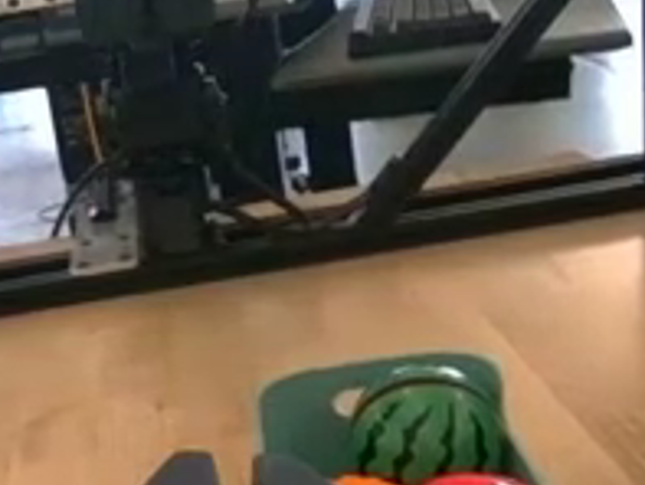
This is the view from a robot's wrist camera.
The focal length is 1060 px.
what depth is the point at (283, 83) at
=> The distance from the camera to the point at (283, 83) is 109.4 cm.
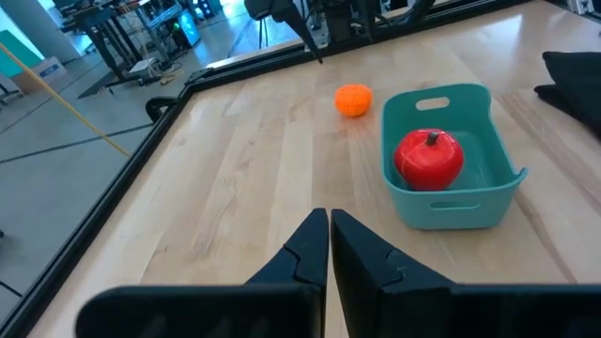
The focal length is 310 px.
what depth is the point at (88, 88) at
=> The distance from the camera to the point at (88, 88) is 379.2 cm.
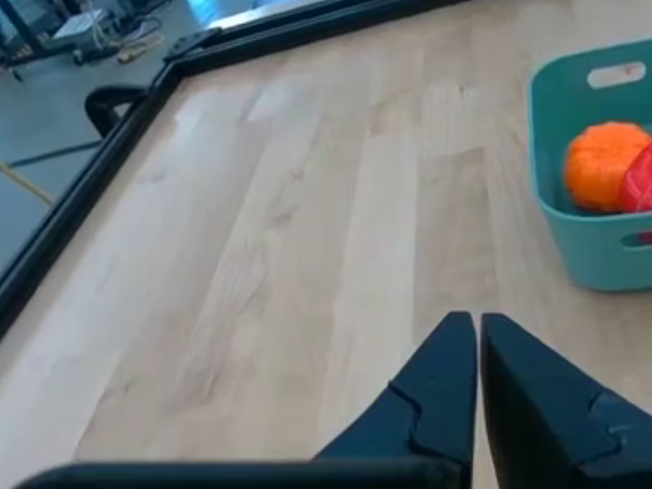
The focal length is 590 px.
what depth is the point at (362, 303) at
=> The distance from the camera to the point at (362, 303) is 33.1 cm.
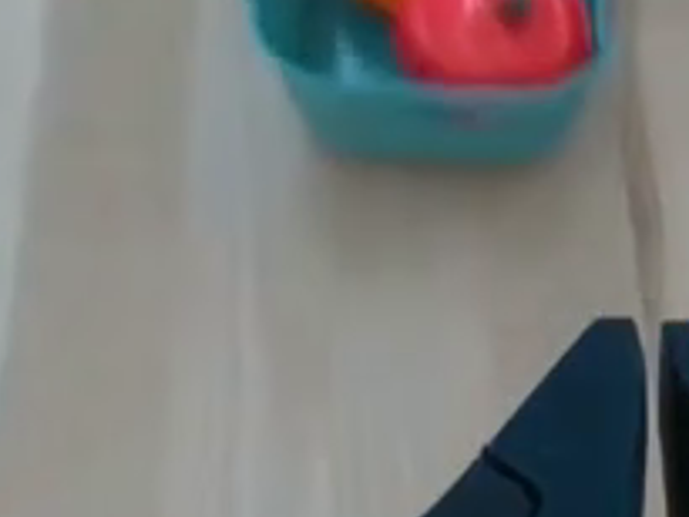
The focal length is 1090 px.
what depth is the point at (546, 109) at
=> The distance from the camera to the point at (546, 109) is 29.5 cm.
